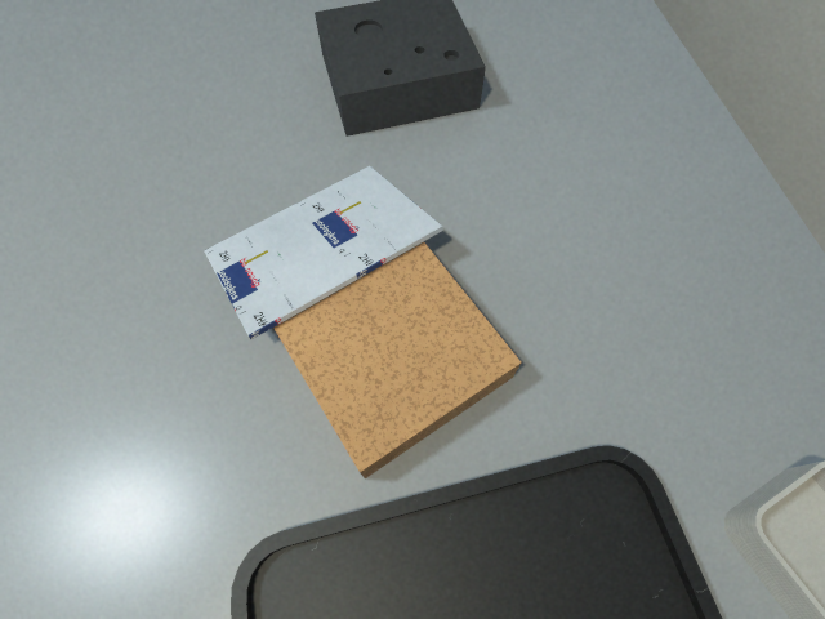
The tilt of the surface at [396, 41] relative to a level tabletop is 0°.
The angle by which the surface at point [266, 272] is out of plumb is 72°.
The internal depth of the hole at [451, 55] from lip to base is 0.4 centimetres.
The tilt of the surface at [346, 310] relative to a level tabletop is 0°.
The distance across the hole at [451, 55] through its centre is 1.1 centimetres.
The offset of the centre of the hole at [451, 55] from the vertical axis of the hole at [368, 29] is 6.8 centimetres.
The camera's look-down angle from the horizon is 64°.
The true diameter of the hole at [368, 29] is 2.1 centimetres.
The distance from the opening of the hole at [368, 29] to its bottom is 0.3 centimetres.
